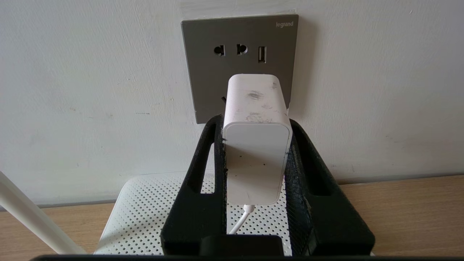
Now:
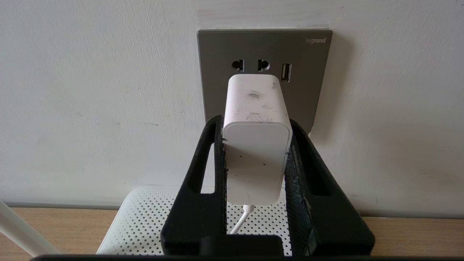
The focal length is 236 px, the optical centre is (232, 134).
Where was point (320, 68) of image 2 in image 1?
[291, 48]
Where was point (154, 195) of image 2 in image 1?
[150, 182]
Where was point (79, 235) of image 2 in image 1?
[80, 229]
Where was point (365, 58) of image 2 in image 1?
[328, 38]
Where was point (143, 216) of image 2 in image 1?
[141, 201]
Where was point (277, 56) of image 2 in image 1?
[253, 40]
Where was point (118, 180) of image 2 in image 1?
[113, 173]
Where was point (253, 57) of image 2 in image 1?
[232, 43]
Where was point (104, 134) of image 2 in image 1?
[97, 127]
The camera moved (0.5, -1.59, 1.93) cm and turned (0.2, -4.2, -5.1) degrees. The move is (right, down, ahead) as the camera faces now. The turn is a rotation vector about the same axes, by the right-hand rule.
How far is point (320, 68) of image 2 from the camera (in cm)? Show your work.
In image 1: (291, 48)
Lens distortion: small
With the camera's turn undone = (291, 48) rotated by (-0.2, 4.2, 5.1) degrees = (317, 53)
Shift in y = 53 - 68 = -15 px
Pixels from centre = 53 - 134 = -81 px
Depth = (focal length * move down - pixels from centre * move ahead) / shift = (236 * (-1.59) - (-81) * 1.93) / (-15) = (-375.24 - (-156.33)) / (-15) = -218.91 / (-15) = 14.6 cm
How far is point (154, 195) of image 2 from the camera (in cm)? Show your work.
In image 1: (150, 182)
Lens distortion: small
With the camera's turn undone = (150, 182) rotated by (-0.2, 4.2, 5.1) degrees = (165, 175)
Shift in y = 175 - 195 = -20 px
Pixels from centre = 175 - 134 = 41 px
Depth = (focal length * move down - pixels from centre * move ahead) / shift = (236 * (-1.59) - 41 * 1.93) / (-20) = (-375.24 - 79.13) / (-20) = -454.37 / (-20) = 22.7 cm
